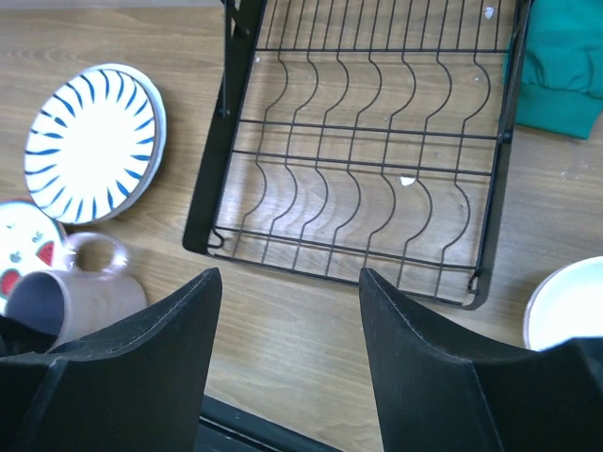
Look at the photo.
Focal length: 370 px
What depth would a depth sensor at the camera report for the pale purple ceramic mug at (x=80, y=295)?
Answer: About 37.1 cm.
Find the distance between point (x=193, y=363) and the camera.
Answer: About 11.0 cm.
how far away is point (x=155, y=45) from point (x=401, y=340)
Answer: About 56.4 cm.
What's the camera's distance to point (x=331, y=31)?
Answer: About 44.0 cm.
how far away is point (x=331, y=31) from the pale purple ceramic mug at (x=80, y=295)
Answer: About 40.5 cm.
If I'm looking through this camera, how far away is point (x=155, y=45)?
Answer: About 51.4 cm.
